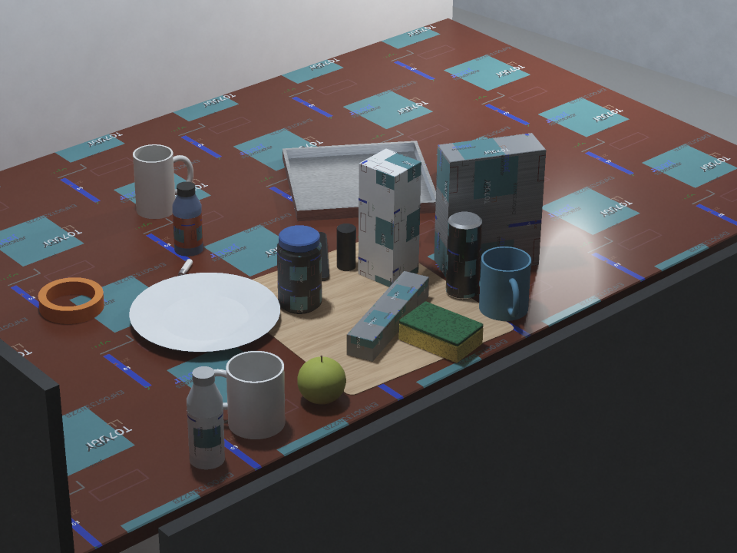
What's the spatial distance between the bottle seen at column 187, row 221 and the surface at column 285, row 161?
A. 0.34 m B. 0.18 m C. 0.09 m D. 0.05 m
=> A
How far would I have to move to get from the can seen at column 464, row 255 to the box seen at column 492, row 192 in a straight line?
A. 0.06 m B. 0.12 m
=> B
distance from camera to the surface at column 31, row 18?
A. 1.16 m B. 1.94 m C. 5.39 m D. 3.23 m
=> D
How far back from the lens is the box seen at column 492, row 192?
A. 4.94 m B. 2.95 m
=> B
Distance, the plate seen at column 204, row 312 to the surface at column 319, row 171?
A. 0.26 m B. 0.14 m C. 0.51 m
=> C
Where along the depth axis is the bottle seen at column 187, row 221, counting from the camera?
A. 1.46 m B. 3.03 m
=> B
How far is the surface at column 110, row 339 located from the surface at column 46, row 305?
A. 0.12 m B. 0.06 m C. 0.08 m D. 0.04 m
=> A
